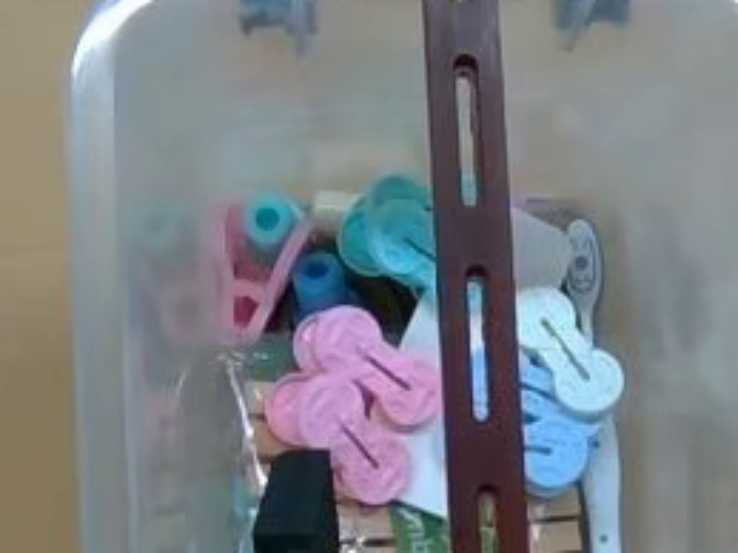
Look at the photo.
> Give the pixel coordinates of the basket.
(95, 112)
